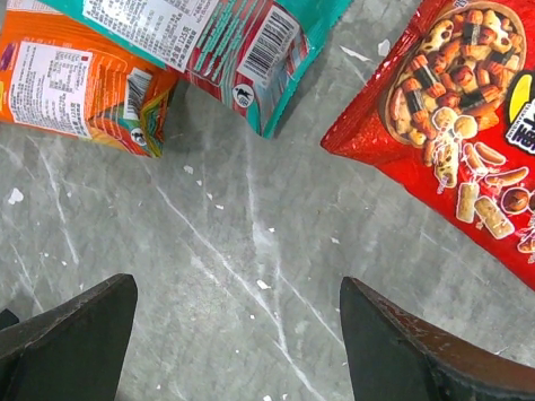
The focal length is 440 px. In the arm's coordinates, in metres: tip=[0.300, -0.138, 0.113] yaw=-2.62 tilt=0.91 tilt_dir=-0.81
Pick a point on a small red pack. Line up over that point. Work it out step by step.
Small red pack: at (484, 113)
Spot straight below the gripper: (314, 270)
Gap right in the picture ≈ 0.080 m
Gap up in the picture ≈ 0.071 m
Picture right, in the arm's axes = (cos(yaw), sin(yaw)) = (cos(-2.62), sin(-2.62)) = (-0.867, -0.498)
Picture up, in the arm's axes = (-sin(yaw), cos(yaw)) = (0.498, -0.867)
Move = gap right · picture right + gap up · picture up = 0.080 · (-0.867, -0.498) + 0.071 · (0.498, -0.867) = (-0.034, -0.101) m
Target = tip + move = (0.300, -0.138) + (-0.034, -0.101) = (0.266, -0.239) m
Distance to move = √((-0.034)² + (-0.101)²) = 0.107 m
Lined up already (within 0.02 m)? 0.107 ≥ 0.02, so no
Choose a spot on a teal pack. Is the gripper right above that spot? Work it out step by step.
Teal pack: at (240, 28)
Spot straight below the gripper: (314, 270)
Gap right in the picture ≈ -0.029 m
Gap up in the picture ≈ 0.122 m
Picture right, in the arm's axes = (cos(yaw), sin(yaw)) = (cos(-2.62), sin(-2.62)) = (-0.867, -0.498)
Picture up, in the arm's axes = (-sin(yaw), cos(yaw)) = (0.498, -0.867)
Move = gap right · picture right + gap up · picture up = -0.029 · (-0.867, -0.498) + 0.122 · (0.498, -0.867) = (0.086, -0.091) m
Target = tip + move = (0.300, -0.138) + (0.086, -0.091) = (0.386, -0.229) m
Distance to move = √(0.086² + (-0.091)²) = 0.125 m
Lined up (within 0.02 m)? 0.125 ≥ 0.02, so no
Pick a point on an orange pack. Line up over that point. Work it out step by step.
Orange pack: at (63, 80)
Spot straight below the gripper: (314, 270)
Gap right in the picture ≈ -0.131 m
Gap up in the picture ≈ 0.105 m
Picture right, in the arm's axes = (cos(yaw), sin(yaw)) = (cos(-2.62), sin(-2.62)) = (-0.867, -0.498)
Picture up, in the arm's axes = (-sin(yaw), cos(yaw)) = (0.498, -0.867)
Move = gap right · picture right + gap up · picture up = -0.131 · (-0.867, -0.498) + 0.105 · (0.498, -0.867) = (0.166, -0.026) m
Target = tip + move = (0.300, -0.138) + (0.166, -0.026) = (0.466, -0.164) m
Distance to move = √(0.166² + (-0.026)²) = 0.168 m
Lined up already (within 0.02 m)? 0.168 ≥ 0.02, so no
